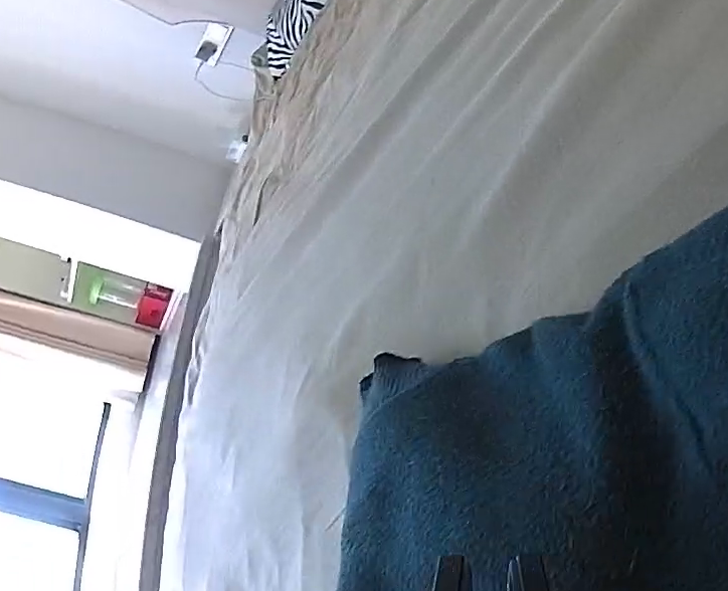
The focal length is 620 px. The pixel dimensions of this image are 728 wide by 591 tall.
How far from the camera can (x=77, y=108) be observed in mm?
2316

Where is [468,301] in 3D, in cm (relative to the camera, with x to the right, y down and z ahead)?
(6.0, 0.3, 36.2)

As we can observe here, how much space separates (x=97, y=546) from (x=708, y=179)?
2.866m

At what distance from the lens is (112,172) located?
2317mm

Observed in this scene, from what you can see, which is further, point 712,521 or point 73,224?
point 73,224

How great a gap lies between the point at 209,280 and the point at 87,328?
93.3 centimetres

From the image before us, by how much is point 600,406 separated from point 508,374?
0.065 metres

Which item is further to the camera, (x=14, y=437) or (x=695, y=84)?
(x=14, y=437)

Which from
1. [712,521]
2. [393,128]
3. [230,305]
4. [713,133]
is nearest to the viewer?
[712,521]

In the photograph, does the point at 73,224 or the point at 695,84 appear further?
the point at 73,224

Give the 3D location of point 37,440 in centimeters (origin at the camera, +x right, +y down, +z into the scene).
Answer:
(-162.2, 61.1, 269.4)

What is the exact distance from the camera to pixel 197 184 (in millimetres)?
2481

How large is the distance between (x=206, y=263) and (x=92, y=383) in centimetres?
103.3

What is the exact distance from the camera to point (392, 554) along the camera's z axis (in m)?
0.241

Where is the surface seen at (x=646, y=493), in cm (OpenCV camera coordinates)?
(7.6, 5.3, 15.1)

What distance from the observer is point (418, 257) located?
17.42 inches

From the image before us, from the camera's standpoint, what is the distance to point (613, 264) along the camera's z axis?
26.5 centimetres

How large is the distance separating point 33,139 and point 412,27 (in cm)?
208.5

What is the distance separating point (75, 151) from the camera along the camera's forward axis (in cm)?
227.7

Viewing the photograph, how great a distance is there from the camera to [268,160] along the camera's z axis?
1207 millimetres

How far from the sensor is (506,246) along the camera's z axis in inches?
13.77

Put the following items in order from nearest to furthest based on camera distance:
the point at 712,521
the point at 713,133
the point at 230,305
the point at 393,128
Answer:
1. the point at 712,521
2. the point at 713,133
3. the point at 393,128
4. the point at 230,305

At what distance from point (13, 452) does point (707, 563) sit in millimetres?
3120
